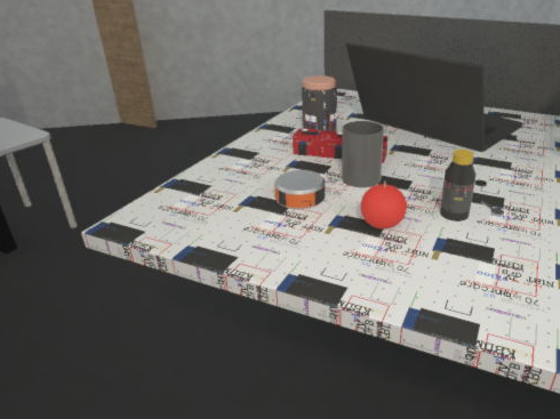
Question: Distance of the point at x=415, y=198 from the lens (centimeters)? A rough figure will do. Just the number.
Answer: 75

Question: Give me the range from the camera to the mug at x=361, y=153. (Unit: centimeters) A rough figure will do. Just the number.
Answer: 76

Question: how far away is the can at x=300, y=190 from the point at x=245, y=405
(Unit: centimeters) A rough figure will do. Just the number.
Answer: 87

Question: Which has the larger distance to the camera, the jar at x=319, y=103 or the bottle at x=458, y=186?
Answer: jar

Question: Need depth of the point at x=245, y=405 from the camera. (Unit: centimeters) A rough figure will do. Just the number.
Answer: 135

